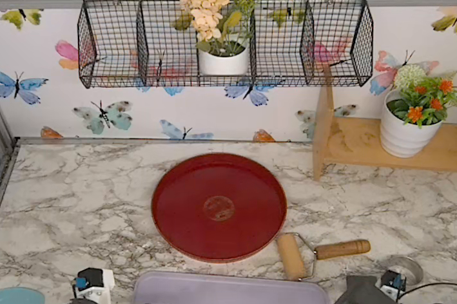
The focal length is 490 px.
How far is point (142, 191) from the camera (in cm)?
113.1
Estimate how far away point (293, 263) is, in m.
0.990
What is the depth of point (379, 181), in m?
1.158
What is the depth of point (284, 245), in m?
1.018
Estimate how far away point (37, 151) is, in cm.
122.1
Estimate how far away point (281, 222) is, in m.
1.054
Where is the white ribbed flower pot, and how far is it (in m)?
(399, 139), 1.059 m
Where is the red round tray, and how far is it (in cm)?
(216, 207), 110.5 cm
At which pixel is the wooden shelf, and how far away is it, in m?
(356, 143), 1.130 m
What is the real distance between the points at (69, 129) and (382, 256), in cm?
81.5
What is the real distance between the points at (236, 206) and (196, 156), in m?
0.165
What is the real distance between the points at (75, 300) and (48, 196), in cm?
54.8
